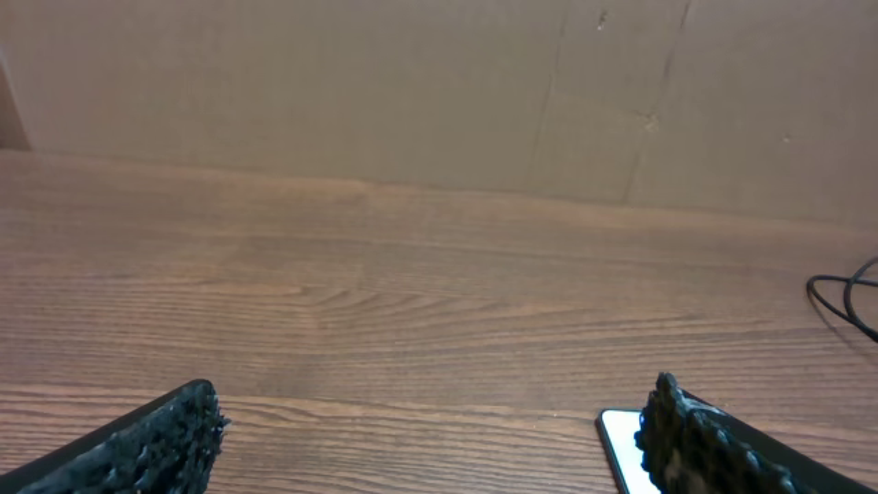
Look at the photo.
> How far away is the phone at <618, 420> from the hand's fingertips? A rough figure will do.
Looks like 25 cm.
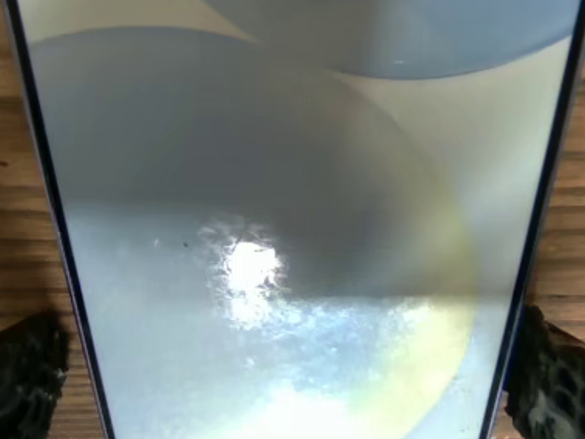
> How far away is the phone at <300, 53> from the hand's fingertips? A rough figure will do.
Looks like 6 cm.
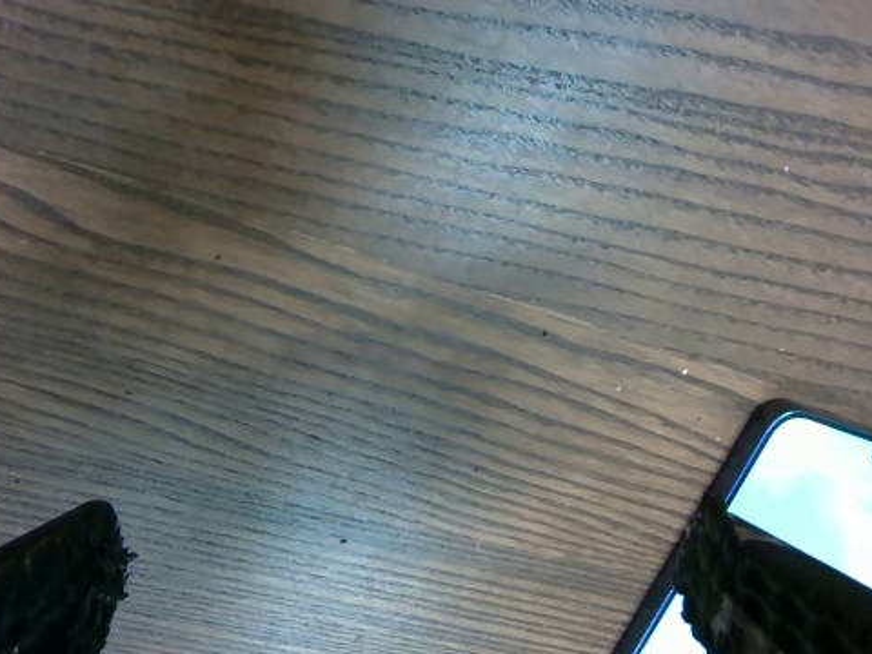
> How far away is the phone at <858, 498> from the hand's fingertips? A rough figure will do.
Looks like 16 cm.
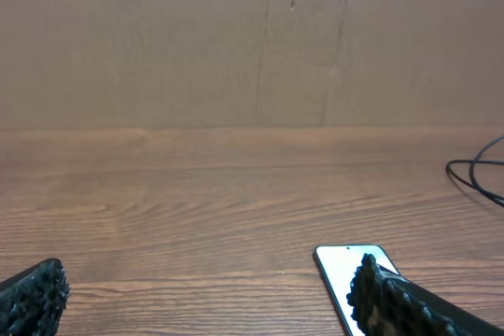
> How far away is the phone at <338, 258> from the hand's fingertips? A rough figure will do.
Looks like 26 cm.
